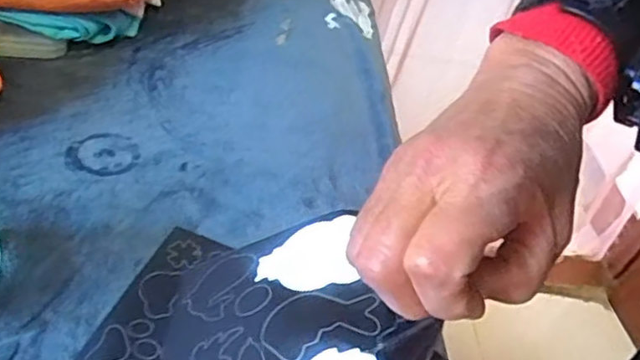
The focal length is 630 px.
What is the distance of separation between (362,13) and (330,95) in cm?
23.9

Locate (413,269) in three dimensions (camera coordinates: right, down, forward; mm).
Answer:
(31, 30, 217)

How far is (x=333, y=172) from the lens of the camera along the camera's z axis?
57.0 cm

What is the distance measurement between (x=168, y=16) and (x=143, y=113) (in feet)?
0.599

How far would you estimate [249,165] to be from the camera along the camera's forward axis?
0.549 m

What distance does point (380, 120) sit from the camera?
637 millimetres

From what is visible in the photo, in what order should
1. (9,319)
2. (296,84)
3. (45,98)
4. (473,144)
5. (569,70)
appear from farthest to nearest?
(296,84), (45,98), (9,319), (569,70), (473,144)

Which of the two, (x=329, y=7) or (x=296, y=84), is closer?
(x=296, y=84)

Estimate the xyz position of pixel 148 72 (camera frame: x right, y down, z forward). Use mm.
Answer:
(-176, -111, 637)

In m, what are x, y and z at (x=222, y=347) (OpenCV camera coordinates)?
(-0.047, 0.080, 0.310)

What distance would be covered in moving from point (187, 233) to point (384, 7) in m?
0.780

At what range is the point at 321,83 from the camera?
0.665 meters

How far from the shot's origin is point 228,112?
60.0 cm

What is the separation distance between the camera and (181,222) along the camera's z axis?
0.495 m

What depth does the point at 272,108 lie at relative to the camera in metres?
0.607

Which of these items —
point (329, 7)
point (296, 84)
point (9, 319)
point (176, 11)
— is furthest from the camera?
point (329, 7)

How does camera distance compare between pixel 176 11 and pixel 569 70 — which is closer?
pixel 569 70

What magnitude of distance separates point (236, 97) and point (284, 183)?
12.4cm

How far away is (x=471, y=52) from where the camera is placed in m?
1.165

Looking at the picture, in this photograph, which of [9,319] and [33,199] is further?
[33,199]

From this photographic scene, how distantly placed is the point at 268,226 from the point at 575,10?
0.960 ft

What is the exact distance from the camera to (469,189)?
0.731 feet

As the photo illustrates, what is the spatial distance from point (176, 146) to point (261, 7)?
0.278 m
